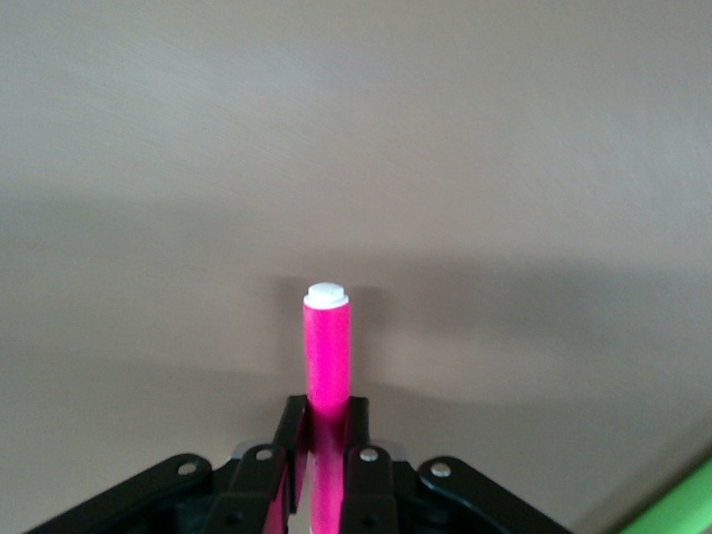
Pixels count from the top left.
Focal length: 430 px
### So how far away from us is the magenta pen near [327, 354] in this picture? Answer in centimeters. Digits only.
13.8

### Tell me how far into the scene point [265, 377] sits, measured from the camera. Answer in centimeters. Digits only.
17.8

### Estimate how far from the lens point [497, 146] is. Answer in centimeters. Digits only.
15.9

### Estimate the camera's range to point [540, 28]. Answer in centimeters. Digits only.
15.1

